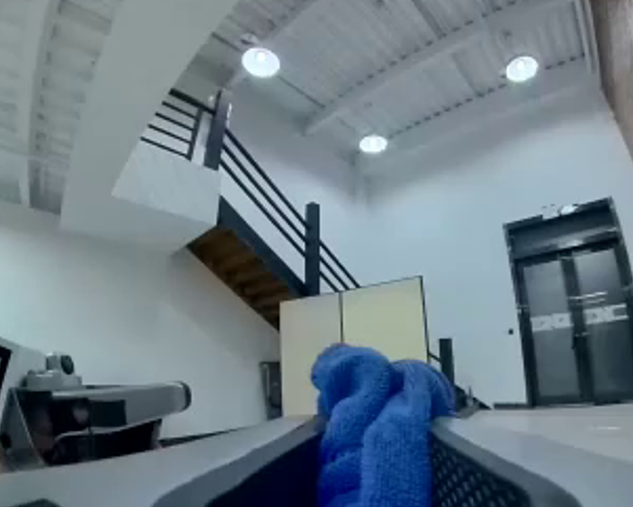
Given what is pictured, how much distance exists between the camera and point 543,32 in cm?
382.9

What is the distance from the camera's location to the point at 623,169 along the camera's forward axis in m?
3.55

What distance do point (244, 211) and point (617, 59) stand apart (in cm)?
567.5

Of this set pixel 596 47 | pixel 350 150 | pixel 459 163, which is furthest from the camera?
pixel 350 150

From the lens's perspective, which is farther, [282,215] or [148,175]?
[282,215]

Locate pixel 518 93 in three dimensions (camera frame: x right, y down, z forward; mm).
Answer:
(3735, -3124, 4925)

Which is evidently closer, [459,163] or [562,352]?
[562,352]

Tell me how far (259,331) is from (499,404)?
4.12 m

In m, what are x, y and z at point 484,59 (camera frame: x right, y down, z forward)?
(2.862, -3.501, 4.637)

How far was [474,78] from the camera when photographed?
510.2 centimetres

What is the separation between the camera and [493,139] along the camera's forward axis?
5.26 metres

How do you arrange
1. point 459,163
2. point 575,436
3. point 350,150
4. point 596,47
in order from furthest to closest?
point 350,150, point 459,163, point 596,47, point 575,436

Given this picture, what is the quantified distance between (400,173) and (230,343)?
4832mm

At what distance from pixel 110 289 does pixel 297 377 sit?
2482 mm

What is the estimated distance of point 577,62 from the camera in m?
4.12

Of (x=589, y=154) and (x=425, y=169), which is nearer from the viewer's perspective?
(x=589, y=154)

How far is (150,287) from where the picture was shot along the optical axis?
3.95 metres

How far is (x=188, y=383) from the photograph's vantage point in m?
3.97

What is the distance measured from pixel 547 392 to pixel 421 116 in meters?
5.86

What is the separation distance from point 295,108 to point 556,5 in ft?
16.51

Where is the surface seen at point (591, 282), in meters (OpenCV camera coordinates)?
(4.235, 0.445, 3.791)

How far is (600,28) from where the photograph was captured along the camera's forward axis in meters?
2.75

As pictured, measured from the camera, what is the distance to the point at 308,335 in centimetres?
337.2
